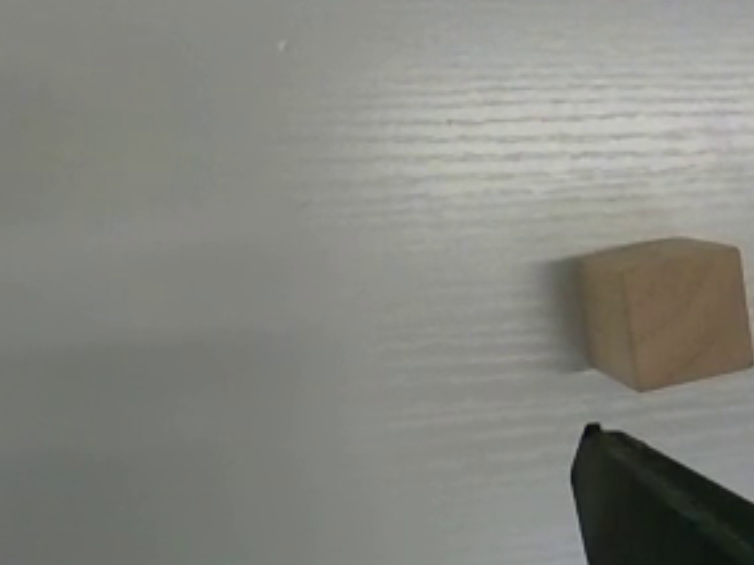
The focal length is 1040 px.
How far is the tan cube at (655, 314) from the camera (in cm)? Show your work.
True size ~ 3.8 cm
Opposite edges: (585, 323), (746, 303)
Apparent size = sqrt((746 - 585)**2 + (323 - 303)**2) = 162 px
Depth = focal length * true size / apparent size = 1040 * 3.8 / 162 = 24.4 cm
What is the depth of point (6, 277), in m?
0.26
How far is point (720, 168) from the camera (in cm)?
26.7
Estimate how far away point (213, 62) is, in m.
0.25
